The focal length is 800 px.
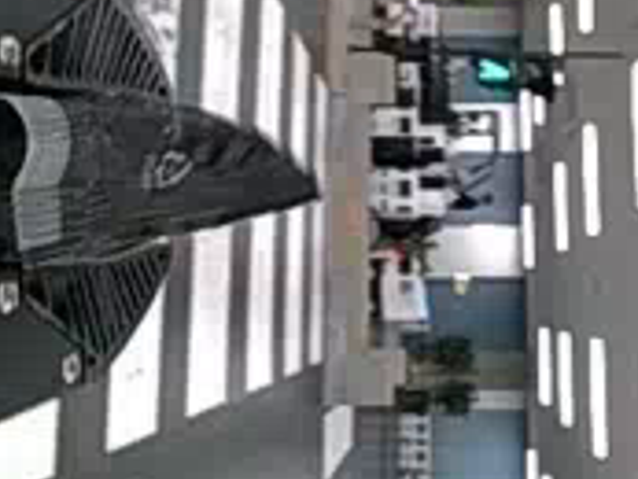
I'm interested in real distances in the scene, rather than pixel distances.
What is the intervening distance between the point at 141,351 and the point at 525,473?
10.169 meters

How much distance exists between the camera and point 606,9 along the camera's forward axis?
7576mm

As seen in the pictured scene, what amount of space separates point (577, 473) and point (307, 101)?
561.4 cm

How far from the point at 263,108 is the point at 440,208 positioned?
5924mm

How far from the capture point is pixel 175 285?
10.055 feet

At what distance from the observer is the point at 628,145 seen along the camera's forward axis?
6.924 meters

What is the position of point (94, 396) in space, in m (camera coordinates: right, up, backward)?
(-0.625, -0.438, -2.396)

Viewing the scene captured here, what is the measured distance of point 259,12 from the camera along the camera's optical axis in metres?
4.231

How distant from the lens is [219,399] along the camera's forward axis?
11.932ft

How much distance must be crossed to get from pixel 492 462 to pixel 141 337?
398.86 inches

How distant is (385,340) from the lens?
9.347 meters

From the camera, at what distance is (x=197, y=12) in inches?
126.82

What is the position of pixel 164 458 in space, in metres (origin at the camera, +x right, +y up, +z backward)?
(-0.537, -0.775, -2.998)

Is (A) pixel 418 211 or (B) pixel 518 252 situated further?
(B) pixel 518 252

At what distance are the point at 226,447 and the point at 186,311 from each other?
2.903ft

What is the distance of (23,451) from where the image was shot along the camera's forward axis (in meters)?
2.039

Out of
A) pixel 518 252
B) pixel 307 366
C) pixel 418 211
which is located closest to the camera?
pixel 307 366

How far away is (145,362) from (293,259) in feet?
8.383

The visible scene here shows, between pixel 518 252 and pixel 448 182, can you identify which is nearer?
pixel 448 182

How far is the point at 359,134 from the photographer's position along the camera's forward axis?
745.8 centimetres

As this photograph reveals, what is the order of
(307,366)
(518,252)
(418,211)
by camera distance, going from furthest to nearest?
(518,252) → (418,211) → (307,366)

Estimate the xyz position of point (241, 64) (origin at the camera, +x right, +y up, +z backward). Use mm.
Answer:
(-365, 847, -3864)
